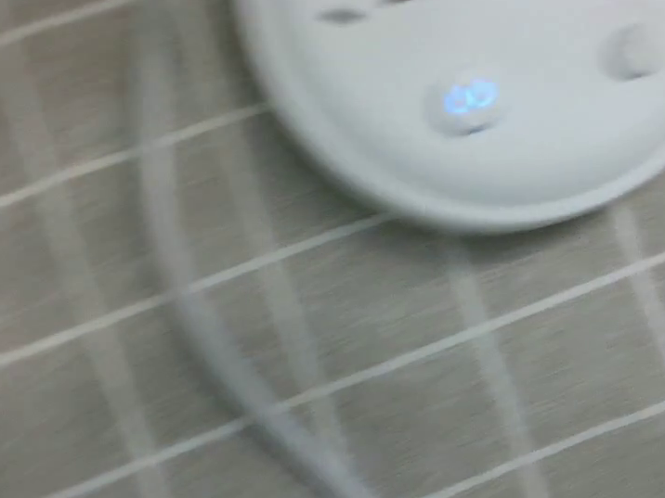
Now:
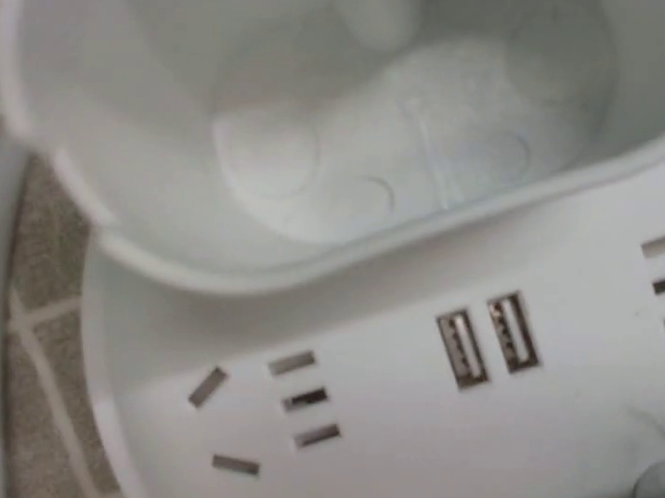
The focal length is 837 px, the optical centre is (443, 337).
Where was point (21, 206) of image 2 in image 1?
out of view
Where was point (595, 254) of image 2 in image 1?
out of view
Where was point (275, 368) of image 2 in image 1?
out of view
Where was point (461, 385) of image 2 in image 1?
out of view
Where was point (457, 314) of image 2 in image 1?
out of view
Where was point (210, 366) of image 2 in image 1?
out of view
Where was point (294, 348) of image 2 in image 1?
out of view
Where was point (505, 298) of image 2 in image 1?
out of view
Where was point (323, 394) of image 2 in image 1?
out of view
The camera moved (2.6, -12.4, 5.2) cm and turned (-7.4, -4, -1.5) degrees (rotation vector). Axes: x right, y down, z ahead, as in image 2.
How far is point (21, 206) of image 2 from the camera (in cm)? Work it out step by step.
Match in image 1: out of view, so can't triangulate
Estimated depth ≈ 16.5 cm
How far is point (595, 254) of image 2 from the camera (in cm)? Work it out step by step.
Match in image 1: out of view, so can't triangulate
Estimated depth ≈ 13.7 cm
